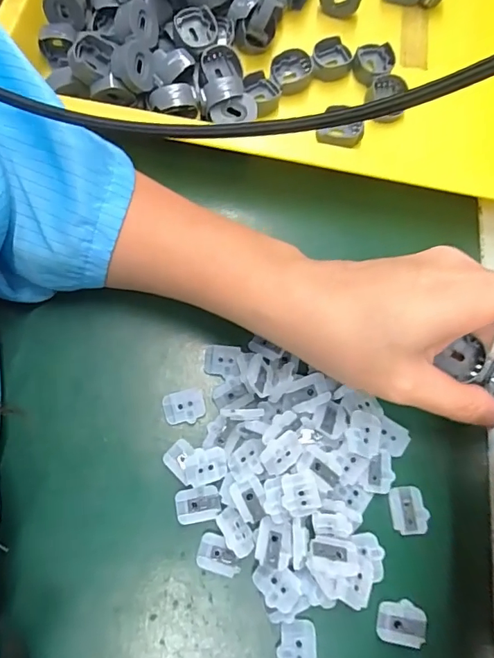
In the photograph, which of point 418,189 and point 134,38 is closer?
point 134,38

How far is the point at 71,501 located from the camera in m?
0.23

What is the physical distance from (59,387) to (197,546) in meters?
0.11

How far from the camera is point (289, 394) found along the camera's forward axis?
0.797ft

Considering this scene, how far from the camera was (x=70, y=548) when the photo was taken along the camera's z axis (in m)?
0.23

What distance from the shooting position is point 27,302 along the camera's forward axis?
25.2 cm

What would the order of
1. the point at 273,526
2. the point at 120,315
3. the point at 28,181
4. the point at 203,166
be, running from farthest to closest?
1. the point at 203,166
2. the point at 120,315
3. the point at 273,526
4. the point at 28,181

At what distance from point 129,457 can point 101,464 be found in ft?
0.05

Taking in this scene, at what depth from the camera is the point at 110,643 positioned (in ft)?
0.72

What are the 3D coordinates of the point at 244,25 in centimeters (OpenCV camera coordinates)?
(-0.2, -20.1, 29.9)

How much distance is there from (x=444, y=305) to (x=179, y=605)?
0.590 ft

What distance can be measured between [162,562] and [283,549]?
2.28 inches

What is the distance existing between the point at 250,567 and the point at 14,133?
0.23 metres

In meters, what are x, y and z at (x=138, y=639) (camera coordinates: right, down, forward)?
(-0.050, 0.141, 0.223)

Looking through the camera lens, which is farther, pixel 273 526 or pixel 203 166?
pixel 203 166

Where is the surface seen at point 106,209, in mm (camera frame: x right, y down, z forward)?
(-66, -56, 214)

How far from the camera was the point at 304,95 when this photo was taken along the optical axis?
0.31 meters

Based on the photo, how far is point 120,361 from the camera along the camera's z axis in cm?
25.3

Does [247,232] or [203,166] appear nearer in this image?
[247,232]

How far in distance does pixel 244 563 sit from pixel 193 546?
0.082ft

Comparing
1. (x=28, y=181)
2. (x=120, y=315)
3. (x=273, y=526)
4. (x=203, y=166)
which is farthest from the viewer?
(x=203, y=166)

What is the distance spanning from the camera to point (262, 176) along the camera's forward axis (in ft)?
0.99

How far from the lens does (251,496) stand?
234mm
